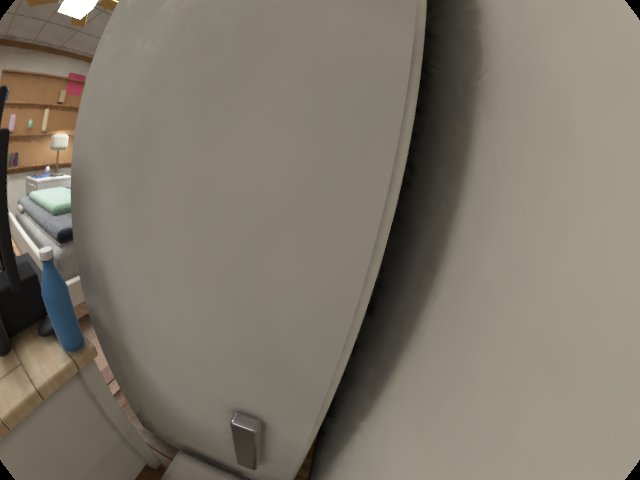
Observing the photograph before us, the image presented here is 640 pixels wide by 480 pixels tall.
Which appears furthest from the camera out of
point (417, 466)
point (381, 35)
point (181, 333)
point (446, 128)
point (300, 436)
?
point (300, 436)

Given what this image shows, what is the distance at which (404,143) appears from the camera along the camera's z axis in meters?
0.233

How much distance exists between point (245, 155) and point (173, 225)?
146mm

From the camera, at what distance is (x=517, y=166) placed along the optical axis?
0.431ft

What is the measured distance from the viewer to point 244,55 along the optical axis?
21.3 cm

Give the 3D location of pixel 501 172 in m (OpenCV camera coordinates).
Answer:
(0.158, -0.059, 0.155)

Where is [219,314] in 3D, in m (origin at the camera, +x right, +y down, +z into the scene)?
(-0.145, 0.107, 0.304)

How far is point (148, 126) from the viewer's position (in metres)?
0.252

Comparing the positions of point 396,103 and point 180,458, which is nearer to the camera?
point 396,103

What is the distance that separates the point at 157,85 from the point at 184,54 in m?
0.062

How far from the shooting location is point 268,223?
0.852 feet

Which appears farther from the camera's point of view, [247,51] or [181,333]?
[181,333]

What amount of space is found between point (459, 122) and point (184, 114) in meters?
0.369

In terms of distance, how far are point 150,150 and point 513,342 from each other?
44.7cm

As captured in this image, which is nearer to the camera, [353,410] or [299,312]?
[299,312]

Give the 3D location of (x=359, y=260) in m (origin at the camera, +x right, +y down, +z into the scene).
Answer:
(0.044, 0.023, 0.255)

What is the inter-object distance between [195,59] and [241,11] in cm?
9.2

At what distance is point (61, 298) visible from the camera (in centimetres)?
23.0

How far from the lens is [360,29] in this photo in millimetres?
188

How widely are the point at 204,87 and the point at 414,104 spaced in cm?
25.9

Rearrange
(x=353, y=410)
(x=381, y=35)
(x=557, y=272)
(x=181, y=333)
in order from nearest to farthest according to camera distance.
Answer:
1. (x=557, y=272)
2. (x=381, y=35)
3. (x=181, y=333)
4. (x=353, y=410)

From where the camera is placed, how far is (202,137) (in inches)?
9.68

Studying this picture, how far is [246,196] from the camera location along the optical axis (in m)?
0.256
